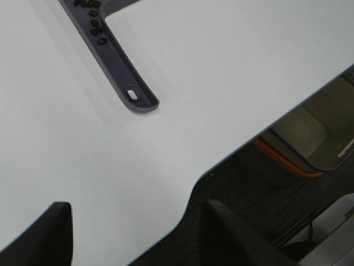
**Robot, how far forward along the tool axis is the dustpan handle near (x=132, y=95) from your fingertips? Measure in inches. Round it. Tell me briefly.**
Roughly 11 inches ahead of the tips.

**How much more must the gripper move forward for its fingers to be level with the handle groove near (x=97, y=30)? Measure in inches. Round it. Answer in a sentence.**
It's 13 inches.

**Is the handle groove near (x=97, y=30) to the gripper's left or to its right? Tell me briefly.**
From what I can see, left.

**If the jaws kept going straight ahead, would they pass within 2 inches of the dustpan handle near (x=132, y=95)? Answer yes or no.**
yes

